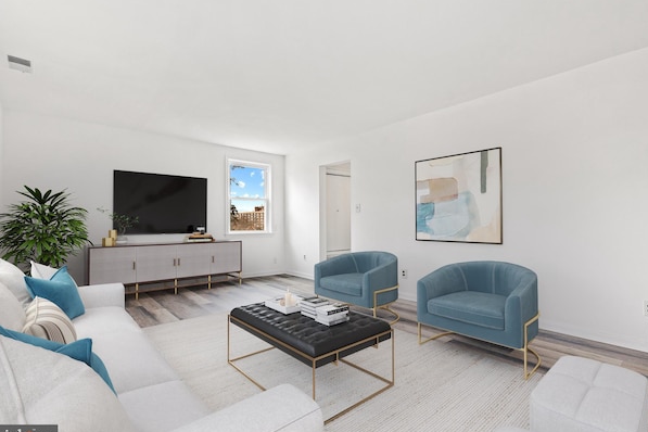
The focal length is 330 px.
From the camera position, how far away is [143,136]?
531 cm

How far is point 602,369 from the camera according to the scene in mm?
1667

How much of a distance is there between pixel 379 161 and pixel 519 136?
1.98m

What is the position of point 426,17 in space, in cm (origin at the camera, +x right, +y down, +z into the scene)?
(74, -144, 238)

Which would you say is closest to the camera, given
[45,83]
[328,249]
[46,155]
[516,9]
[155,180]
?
[516,9]

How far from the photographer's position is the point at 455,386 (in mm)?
2245

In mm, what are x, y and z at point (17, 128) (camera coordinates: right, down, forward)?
(-3988, -1139, 4375)

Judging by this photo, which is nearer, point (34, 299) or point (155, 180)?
point (34, 299)

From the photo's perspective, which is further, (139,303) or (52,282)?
(139,303)

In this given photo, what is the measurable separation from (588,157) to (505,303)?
5.72 feet

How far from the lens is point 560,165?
3.26m

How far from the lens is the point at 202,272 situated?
538cm

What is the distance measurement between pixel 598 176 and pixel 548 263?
948 millimetres

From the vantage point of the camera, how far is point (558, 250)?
3.28 meters

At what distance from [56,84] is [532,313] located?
5.06m

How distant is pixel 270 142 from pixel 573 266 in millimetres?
4745

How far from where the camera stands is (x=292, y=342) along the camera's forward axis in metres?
2.03

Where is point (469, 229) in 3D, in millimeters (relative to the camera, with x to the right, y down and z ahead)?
(1751, 164, 3924)

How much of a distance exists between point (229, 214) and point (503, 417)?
536 centimetres

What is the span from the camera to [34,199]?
395cm

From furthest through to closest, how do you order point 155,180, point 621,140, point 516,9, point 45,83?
point 155,180 → point 45,83 → point 621,140 → point 516,9

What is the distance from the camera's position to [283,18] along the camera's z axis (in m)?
2.40

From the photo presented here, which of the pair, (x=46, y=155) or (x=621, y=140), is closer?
(x=621, y=140)
